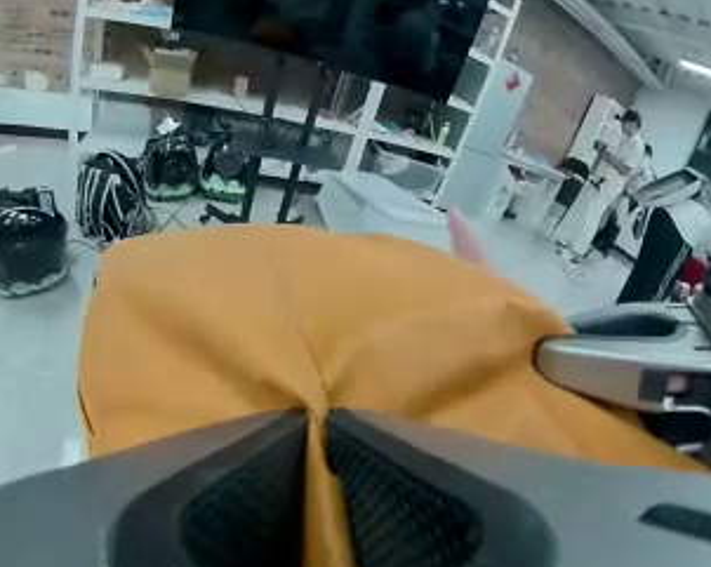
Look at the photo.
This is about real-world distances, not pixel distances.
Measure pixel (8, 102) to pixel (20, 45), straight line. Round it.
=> I get 44 centimeters.
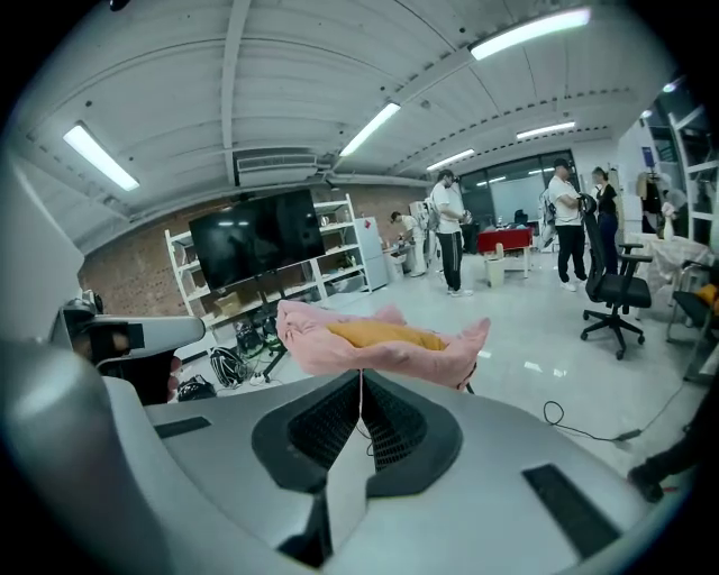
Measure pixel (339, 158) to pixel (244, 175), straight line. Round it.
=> I get 169 centimeters.
